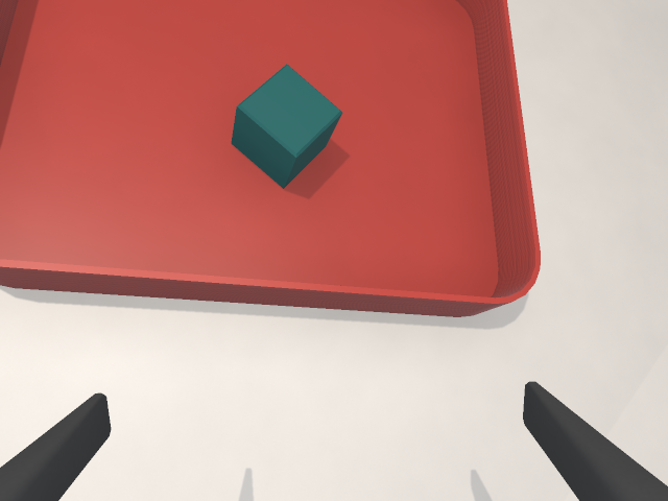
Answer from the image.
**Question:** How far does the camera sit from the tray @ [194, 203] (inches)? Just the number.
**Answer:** 10.8

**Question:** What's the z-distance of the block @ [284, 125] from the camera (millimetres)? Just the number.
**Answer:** 257

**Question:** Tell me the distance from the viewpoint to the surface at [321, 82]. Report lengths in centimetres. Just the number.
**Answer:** 32.3

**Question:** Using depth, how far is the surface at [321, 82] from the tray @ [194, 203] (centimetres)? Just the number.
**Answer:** 12.0

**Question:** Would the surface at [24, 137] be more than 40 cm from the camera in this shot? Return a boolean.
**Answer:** false

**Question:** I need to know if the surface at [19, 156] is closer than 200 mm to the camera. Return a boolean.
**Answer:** false

